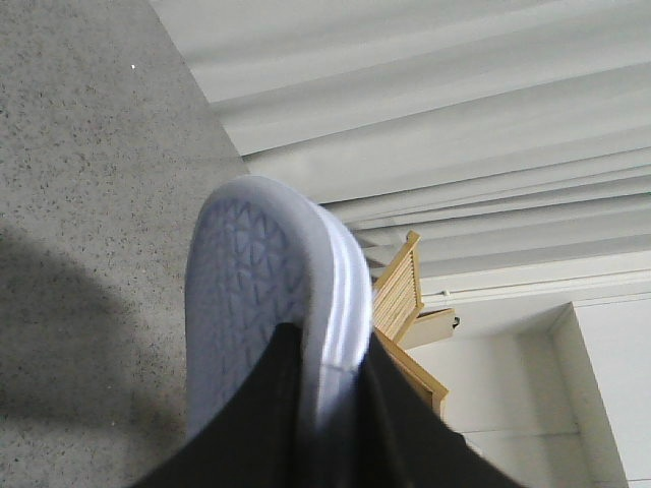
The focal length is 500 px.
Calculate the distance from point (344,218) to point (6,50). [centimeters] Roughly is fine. 76
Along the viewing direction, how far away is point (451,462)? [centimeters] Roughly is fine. 7
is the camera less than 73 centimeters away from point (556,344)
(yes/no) no
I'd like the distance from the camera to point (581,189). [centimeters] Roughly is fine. 99
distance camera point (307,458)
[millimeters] 86
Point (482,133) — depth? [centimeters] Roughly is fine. 80
